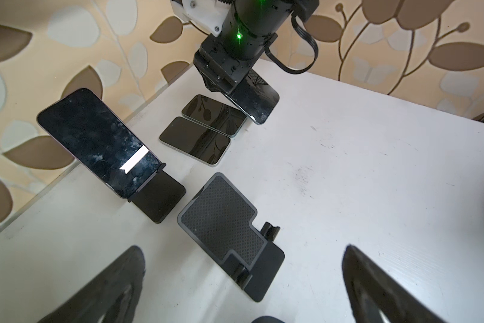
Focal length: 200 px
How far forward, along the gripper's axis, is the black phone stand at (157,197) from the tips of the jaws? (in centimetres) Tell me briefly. 21.5 cm more.
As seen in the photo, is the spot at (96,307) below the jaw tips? Yes.
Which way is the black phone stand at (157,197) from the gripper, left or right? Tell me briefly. I'm going with left.
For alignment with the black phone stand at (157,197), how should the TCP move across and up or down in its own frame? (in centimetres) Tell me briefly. It's 14.8 cm left and 15.1 cm down.
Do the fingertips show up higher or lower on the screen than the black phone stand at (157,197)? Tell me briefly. The fingertips are lower in the frame.
